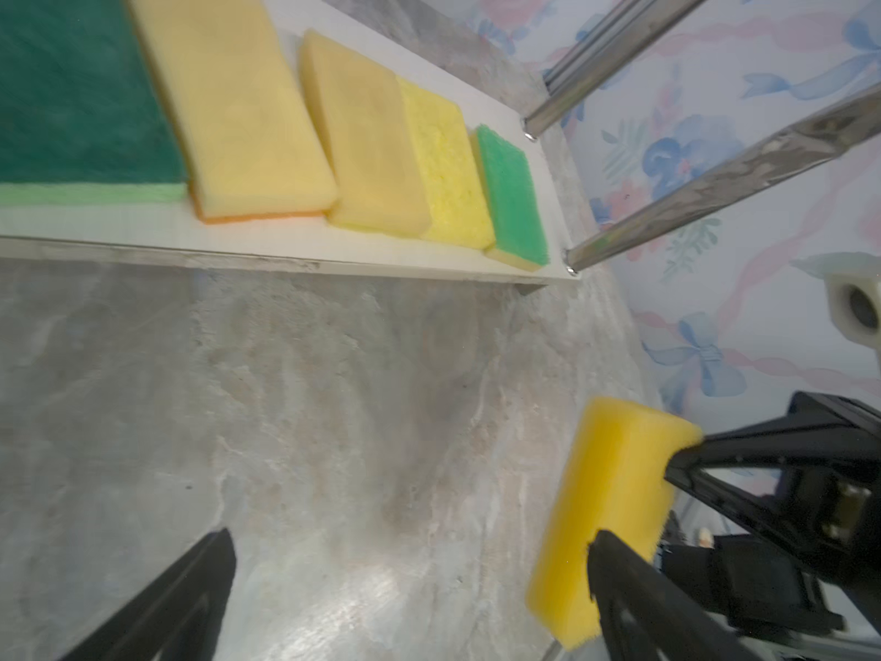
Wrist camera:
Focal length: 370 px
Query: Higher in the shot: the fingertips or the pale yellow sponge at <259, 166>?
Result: the pale yellow sponge at <259, 166>
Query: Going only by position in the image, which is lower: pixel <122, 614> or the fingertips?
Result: pixel <122, 614>
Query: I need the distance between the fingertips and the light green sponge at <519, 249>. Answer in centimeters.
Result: 27.2
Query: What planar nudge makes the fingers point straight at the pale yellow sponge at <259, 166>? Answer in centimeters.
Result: 7.1 left, 7.7 up
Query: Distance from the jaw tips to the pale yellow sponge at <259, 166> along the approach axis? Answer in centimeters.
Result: 13.6
